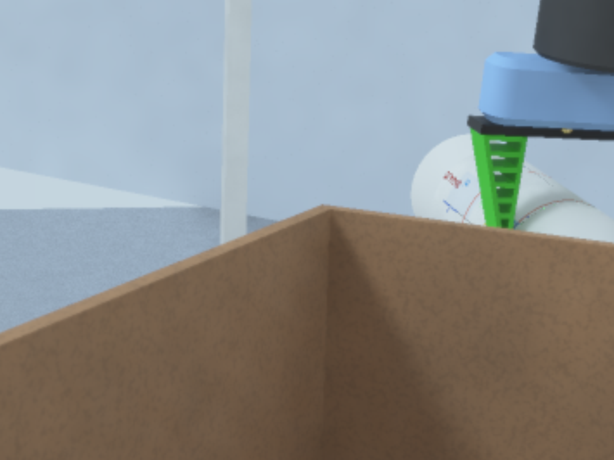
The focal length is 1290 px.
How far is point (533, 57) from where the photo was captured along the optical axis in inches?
26.18

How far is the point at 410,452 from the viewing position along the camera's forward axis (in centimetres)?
40.1

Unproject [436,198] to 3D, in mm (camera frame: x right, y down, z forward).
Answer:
(81, -20, 798)

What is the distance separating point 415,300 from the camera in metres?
0.391

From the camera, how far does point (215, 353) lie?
1.126 feet

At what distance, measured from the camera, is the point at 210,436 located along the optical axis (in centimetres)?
34.7

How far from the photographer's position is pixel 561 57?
0.653 meters

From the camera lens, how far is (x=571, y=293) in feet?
1.208

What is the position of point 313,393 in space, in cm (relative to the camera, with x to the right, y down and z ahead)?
(0.2, 5.1, 40.4)

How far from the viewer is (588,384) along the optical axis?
1.218 ft

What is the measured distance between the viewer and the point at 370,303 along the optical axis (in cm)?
39.7

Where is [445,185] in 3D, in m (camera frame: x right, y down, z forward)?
(0.085, -0.027, 0.792)
